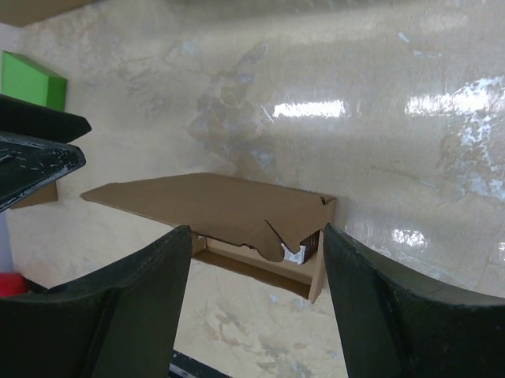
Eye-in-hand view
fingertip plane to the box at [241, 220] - 0.5 in
